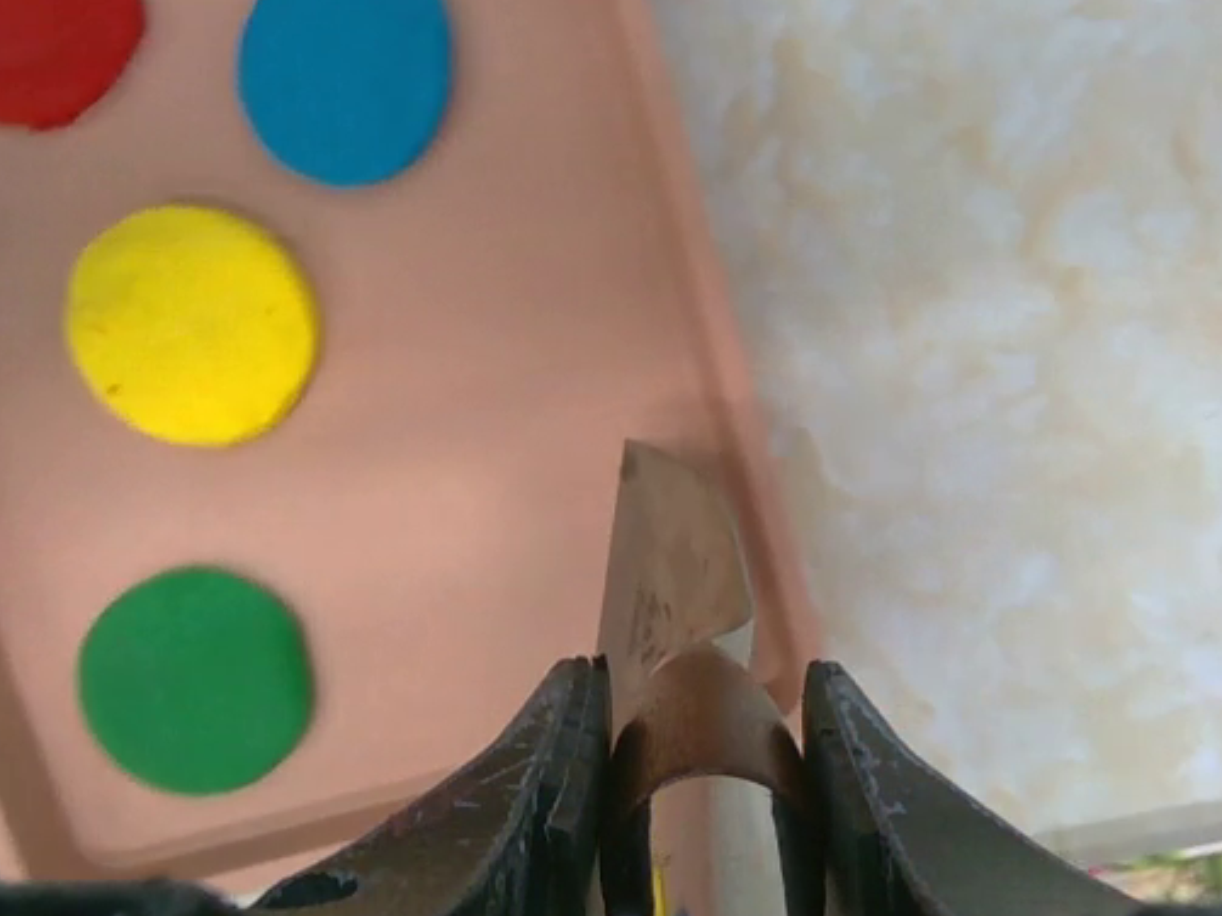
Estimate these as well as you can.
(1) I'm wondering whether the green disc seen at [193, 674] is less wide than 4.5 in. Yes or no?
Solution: yes
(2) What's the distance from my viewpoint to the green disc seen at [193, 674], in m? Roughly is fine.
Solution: 0.29 m
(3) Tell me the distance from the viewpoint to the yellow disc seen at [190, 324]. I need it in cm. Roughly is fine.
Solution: 28 cm
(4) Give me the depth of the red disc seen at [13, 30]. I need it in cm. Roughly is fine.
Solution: 28 cm
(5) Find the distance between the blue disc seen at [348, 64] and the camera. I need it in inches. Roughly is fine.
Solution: 11 in
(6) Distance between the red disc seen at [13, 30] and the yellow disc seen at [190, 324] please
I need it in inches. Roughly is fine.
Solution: 4 in
